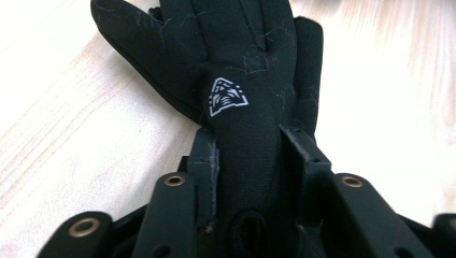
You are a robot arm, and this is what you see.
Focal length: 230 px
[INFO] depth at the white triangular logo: 8.8 cm
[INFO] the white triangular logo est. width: 1.3 cm
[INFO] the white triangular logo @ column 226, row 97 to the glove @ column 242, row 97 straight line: 0.6 cm
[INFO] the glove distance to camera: 8.7 cm
